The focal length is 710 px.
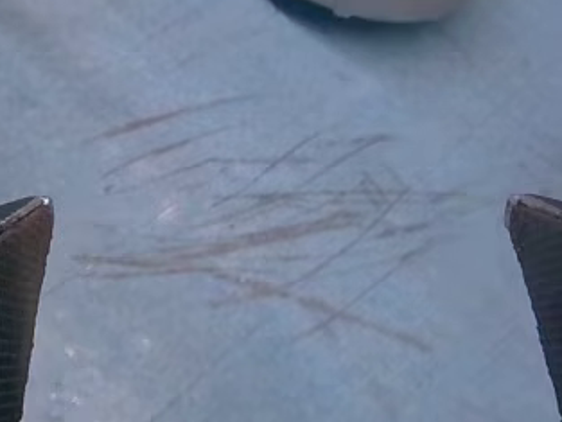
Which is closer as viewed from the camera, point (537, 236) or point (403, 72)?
point (537, 236)

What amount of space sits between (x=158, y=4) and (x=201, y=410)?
0.126m

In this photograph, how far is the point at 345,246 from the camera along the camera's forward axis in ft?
0.594

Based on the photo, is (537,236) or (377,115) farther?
(377,115)

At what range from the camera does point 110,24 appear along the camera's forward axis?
20.5 centimetres

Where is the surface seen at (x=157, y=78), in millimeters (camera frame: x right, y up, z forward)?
(-35, 38, 196)

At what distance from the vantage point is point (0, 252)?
0.080m

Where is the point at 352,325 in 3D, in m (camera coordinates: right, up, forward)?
(0.016, -0.026, 0.170)

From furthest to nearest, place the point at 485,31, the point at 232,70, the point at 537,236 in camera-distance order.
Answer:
the point at 485,31 → the point at 232,70 → the point at 537,236

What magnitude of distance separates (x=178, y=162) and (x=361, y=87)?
2.65 inches

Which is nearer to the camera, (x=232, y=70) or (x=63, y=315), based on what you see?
(x=63, y=315)

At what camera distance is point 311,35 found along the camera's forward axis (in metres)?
0.224

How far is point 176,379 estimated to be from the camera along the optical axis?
0.494 ft

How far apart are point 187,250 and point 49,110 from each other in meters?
0.054

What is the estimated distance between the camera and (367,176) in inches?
7.72

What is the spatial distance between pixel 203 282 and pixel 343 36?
10.4 cm

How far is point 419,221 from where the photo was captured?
0.631ft

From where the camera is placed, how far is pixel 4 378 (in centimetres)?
8.2

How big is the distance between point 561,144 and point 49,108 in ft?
0.513

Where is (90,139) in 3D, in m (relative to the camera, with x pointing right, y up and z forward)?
(-0.049, 0.018, 0.178)

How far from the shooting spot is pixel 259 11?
8.82 inches

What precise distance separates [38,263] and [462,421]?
108 mm

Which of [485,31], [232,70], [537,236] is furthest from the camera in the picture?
[485,31]
